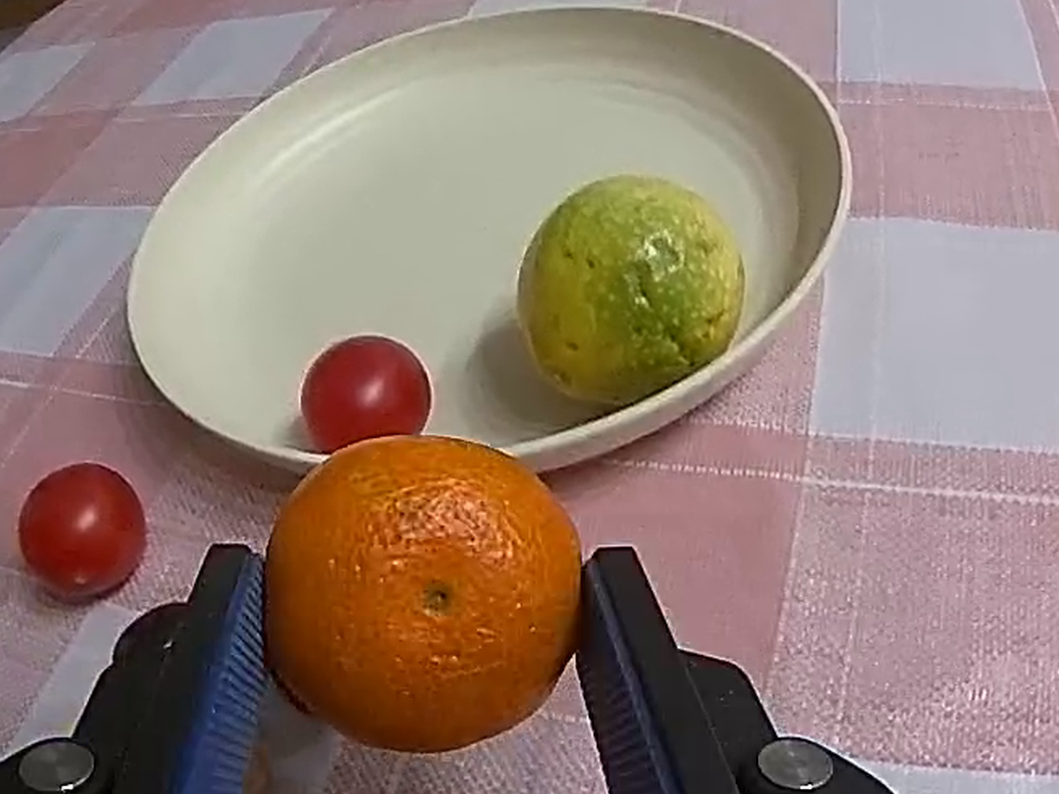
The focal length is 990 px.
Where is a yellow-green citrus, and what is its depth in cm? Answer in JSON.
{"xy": [631, 283], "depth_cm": 17.7}
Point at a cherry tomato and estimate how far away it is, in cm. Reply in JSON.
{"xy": [366, 395], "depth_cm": 19.5}
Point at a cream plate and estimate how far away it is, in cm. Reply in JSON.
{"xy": [374, 173], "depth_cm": 28.4}
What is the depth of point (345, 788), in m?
0.16
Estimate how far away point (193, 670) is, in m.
0.09
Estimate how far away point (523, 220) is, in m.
0.25
